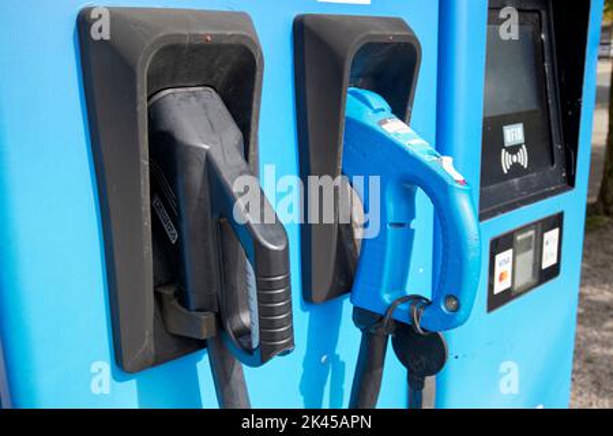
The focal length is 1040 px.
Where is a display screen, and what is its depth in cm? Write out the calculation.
Position in the image: (515, 102)
Opposite edges: (514, 179), (521, 11)
Apparent span = sqrt((521 - 514)^2 + (179 - 11)^2) = 168 px
Real span: about 20.6 cm
Distance from the camera = focal length * real span / apparent span = 1040 * 20.6 / 168 = 127.5 cm
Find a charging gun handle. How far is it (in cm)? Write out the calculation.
Position in the image: (260, 259)
Opposite edges: (236, 150), (271, 357)
Apparent span = sqrt((271 - 236)^2 + (357 - 150)^2) = 210 px
Real span: about 17.5 cm
Distance from the camera = focal length * real span / apparent span = 1040 * 17.5 / 210 = 86.7 cm
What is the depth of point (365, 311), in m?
1.051
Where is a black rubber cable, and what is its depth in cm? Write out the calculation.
Position in the image: (369, 371)
Opposite edges: (361, 408), (376, 333)
Apparent span = sqrt((376 - 361)^2 + (408 - 333)^2) = 76 px
Real span: about 7.8 cm
Distance from the camera = focal length * real span / apparent span = 1040 * 7.8 / 76 = 106.7 cm
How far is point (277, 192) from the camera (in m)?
0.985
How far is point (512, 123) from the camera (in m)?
1.274
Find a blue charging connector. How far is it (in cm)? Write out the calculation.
Position in the image: (397, 214)
Opposite edges: (369, 91), (446, 329)
Apparent span = sqrt((446 - 369)^2 + (329 - 91)^2) = 250 px
Real span: about 23.9 cm
Distance from the camera = focal length * real span / apparent span = 1040 * 23.9 / 250 = 99.4 cm
